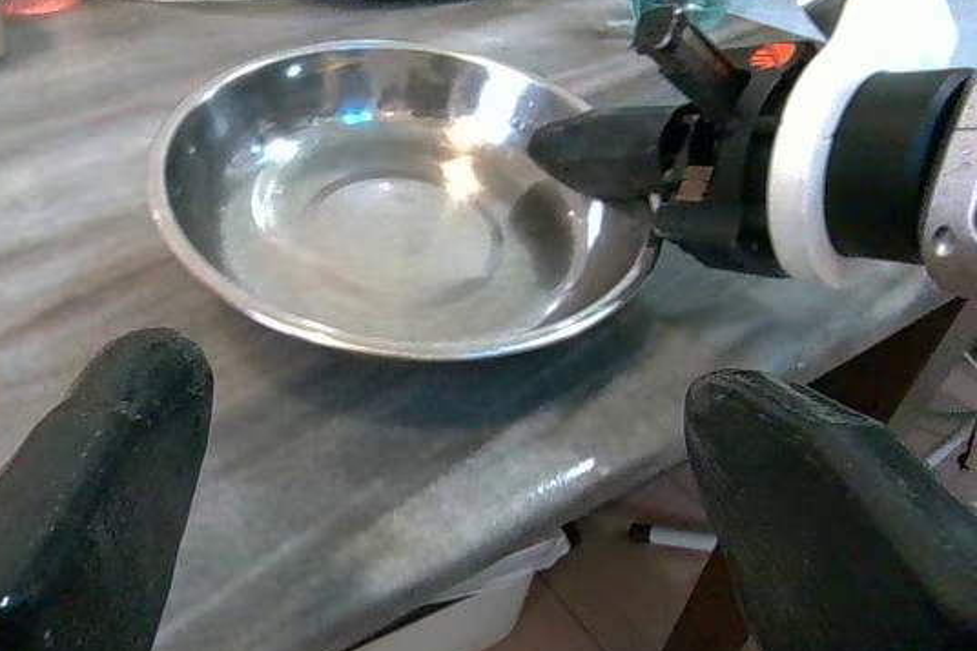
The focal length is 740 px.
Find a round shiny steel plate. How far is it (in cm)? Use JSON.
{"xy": [350, 190], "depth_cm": 29.7}
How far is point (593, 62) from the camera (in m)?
0.468
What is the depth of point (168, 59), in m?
0.452
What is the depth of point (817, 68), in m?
0.190
